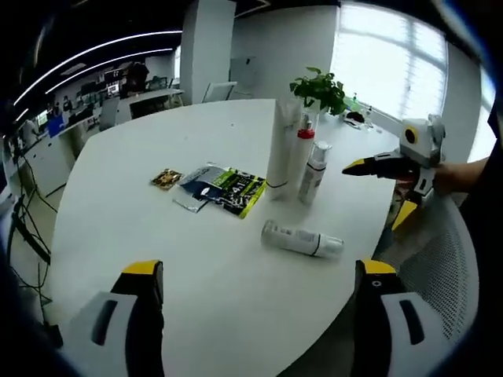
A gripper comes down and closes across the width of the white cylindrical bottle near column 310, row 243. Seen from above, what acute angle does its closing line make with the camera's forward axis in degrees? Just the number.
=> 19
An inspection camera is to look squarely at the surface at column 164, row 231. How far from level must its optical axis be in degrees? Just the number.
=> 90
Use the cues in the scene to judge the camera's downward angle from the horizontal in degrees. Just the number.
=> 39
